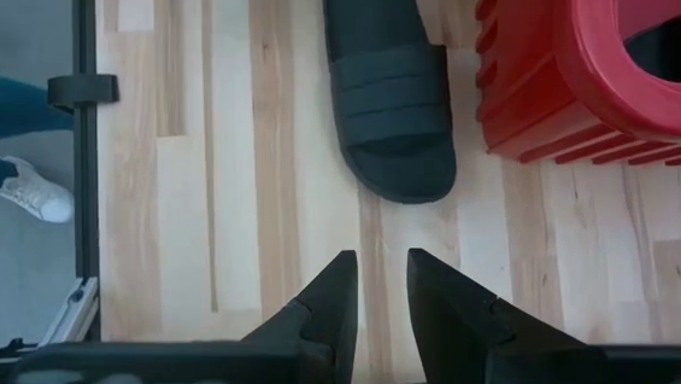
The distance between the lens and the point at column 533, row 32 is 23.3 centimetres.
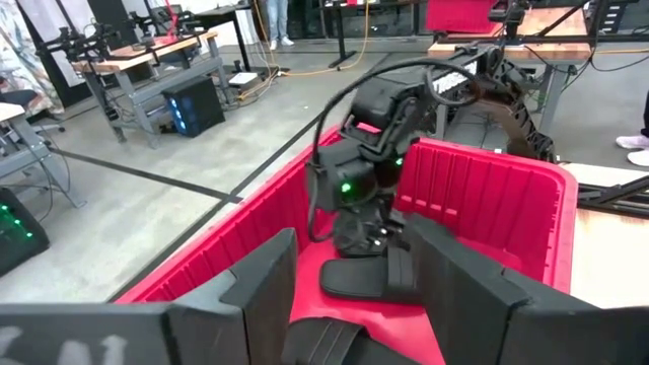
The distance between the lens and the point at column 458, row 263 is 7.6 centimetres.
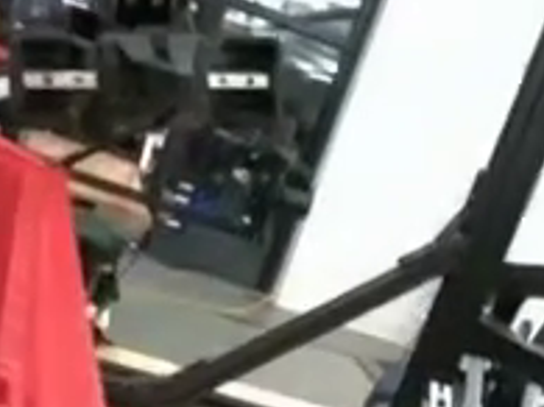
The distance between the lens and the point at column 403, row 18 is 556.7 centimetres.
